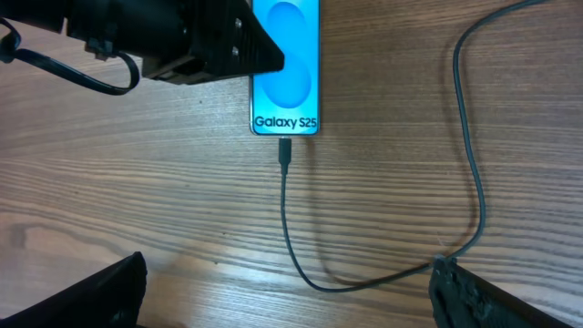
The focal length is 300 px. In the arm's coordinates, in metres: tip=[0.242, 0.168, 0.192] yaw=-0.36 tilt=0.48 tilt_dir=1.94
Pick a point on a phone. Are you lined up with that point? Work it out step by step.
Phone: at (284, 97)
Going straight down, the gripper lands at: (358, 184)
Error right in the image ~ -0.066 m
Error up in the image ~ 0.083 m
Image right, in the arm's axes = (cos(yaw), sin(yaw)) = (cos(-0.36), sin(-0.36)) = (0.936, -0.352)
Image up, in the arm's axes = (-sin(yaw), cos(yaw)) = (0.352, 0.936)
Move = error right * image right + error up * image up = -0.066 * (0.936, -0.352) + 0.083 * (0.352, 0.936) = (-0.033, 0.101) m
Target = tip + move = (0.242, 0.168) + (-0.033, 0.101) = (0.209, 0.269) m
Length of the move = sqrt((-0.033)**2 + 0.101**2) = 0.106 m
Lined up (within 0.02 m)? 0.106 >= 0.02, so no
